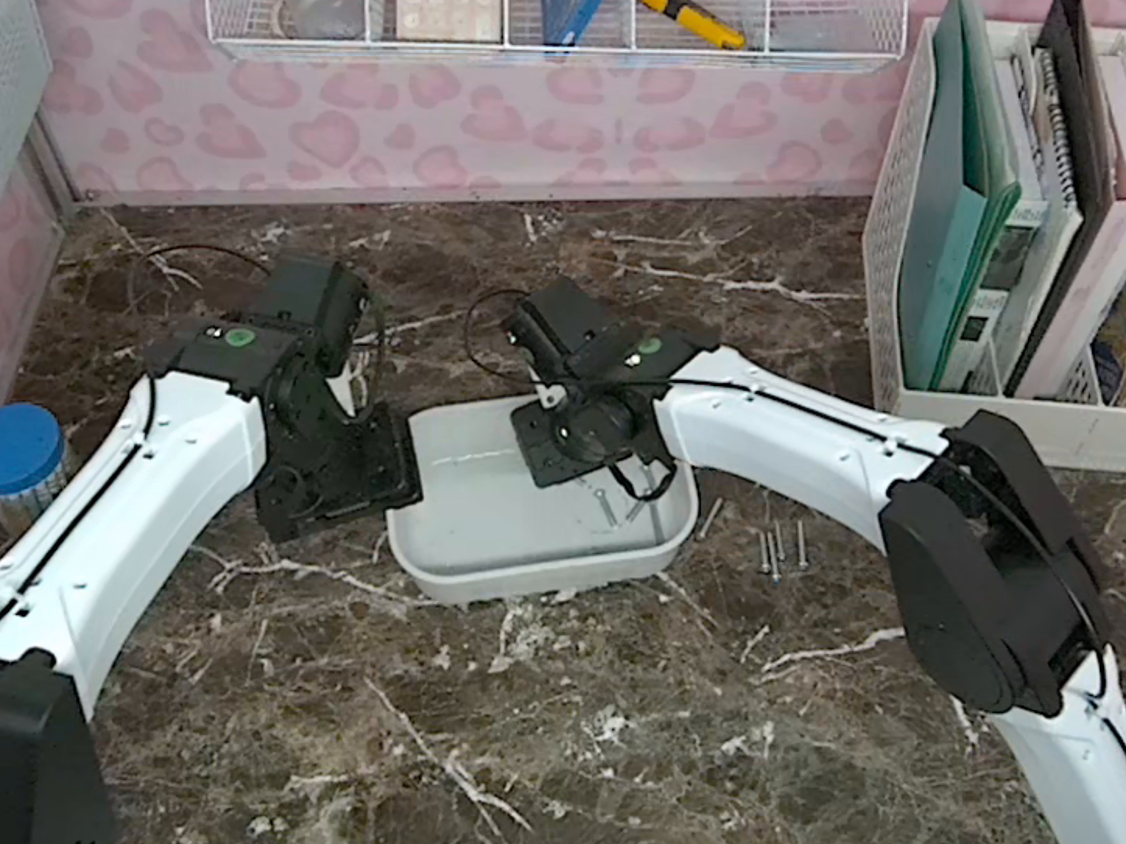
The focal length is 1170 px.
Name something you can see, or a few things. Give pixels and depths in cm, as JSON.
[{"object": "clear round glass dish", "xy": [313, 8], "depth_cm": 95.5}, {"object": "black notebook", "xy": [1066, 39], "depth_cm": 90.8}, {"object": "white desktop file organizer", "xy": [1086, 245], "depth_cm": 83.5}, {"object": "green folder", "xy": [957, 211], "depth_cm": 81.6}]
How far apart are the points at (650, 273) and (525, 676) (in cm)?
42.8
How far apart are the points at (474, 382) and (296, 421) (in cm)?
45.5
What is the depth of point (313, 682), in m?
0.902
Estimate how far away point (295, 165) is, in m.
1.248
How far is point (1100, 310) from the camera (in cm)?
96.1
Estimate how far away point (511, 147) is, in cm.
123.4
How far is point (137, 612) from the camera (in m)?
0.520
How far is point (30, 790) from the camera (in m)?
0.427
